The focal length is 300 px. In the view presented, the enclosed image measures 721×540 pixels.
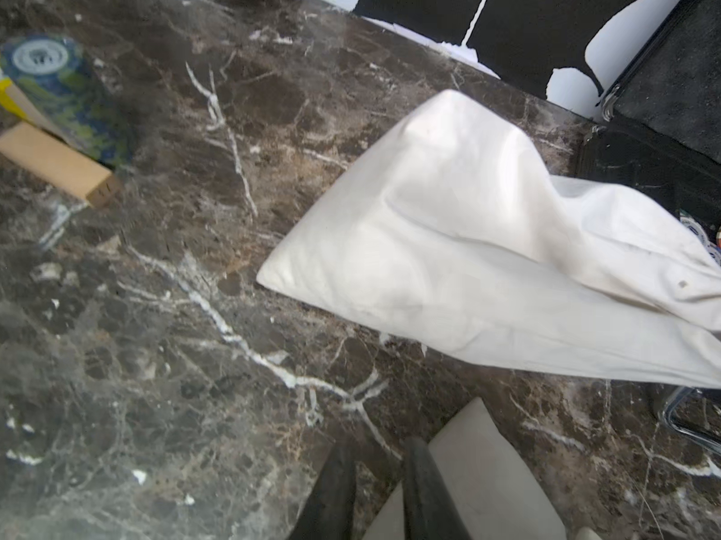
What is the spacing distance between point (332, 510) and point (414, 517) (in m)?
0.017

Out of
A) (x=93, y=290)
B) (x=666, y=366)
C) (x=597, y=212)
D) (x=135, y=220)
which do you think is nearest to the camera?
(x=666, y=366)

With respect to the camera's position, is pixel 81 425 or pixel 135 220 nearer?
pixel 81 425

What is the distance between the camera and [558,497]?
191 millimetres

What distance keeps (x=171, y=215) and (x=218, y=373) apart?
0.117m

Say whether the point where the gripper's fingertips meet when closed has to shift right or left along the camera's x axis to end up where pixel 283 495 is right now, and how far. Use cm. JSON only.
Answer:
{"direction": "left", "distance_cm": 5.0}

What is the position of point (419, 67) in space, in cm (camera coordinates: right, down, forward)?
(6.7, -21.4, 34.4)

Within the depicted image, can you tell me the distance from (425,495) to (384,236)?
0.349 feet

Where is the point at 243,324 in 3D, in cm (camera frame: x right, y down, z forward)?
(-7.9, 3.5, 20.9)

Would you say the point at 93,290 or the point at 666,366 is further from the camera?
the point at 93,290

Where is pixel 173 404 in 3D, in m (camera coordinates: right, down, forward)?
(-0.112, 0.075, 0.185)

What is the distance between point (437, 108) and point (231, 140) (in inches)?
7.24

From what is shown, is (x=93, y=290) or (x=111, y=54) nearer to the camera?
(x=93, y=290)

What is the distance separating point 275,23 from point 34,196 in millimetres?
267

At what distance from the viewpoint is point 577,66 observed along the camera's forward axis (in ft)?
1.156

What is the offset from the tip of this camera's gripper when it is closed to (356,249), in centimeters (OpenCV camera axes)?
(-0.7, -6.3, 6.3)

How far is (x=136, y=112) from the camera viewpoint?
0.265 m

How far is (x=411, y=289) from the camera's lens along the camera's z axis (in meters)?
0.154

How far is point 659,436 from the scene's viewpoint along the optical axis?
0.708 feet

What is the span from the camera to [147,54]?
11.51 inches

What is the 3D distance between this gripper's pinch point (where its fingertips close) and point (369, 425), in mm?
108

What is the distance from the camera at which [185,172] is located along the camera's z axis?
0.817ft

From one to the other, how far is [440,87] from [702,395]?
35.6 centimetres

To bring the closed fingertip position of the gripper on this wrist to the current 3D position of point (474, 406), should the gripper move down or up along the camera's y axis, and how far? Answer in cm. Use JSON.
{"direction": "down", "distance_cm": 3.1}

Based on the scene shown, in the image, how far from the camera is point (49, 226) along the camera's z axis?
21.8 centimetres

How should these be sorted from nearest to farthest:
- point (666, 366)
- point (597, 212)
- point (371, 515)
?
point (371, 515), point (666, 366), point (597, 212)

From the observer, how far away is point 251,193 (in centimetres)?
25.0
